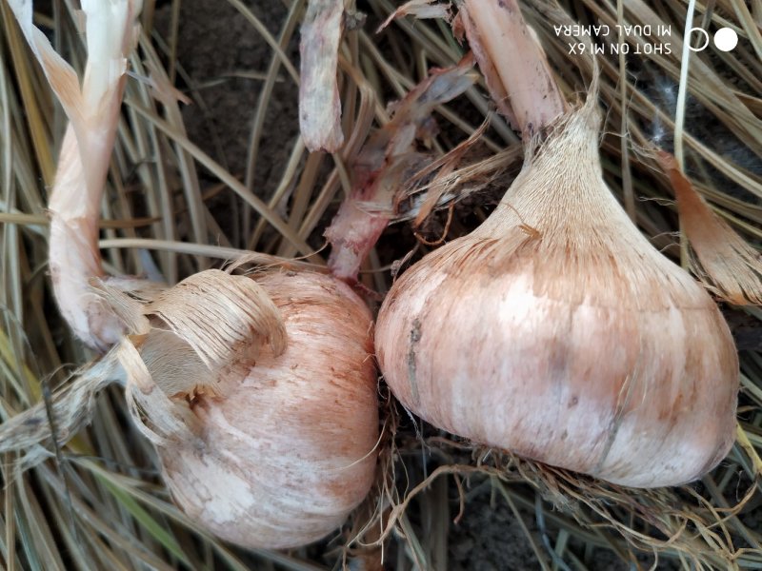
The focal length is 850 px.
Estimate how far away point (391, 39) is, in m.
0.12
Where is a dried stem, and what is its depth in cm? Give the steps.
Position in the image: (388, 168)
Opposite edges: (330, 269), (468, 56)
Span in pixels = √((468 − 330)² + (269 − 56)²) = 254 px
Real span ≈ 3.1 cm
Depth = focal length × real span / span in pixels = 850 × 3.1 / 254 = 10.4 cm
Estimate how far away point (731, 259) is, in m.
0.10
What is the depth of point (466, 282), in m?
0.09
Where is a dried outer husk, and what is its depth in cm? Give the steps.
Position in the image: (565, 333)
Opposite edges: (442, 247), (728, 447)
Span in pixels = √((728 − 442)² + (447 − 247)²) = 349 px
Real span ≈ 3.4 cm
Depth = focal length × real span / span in pixels = 850 × 3.4 / 349 = 8.3 cm
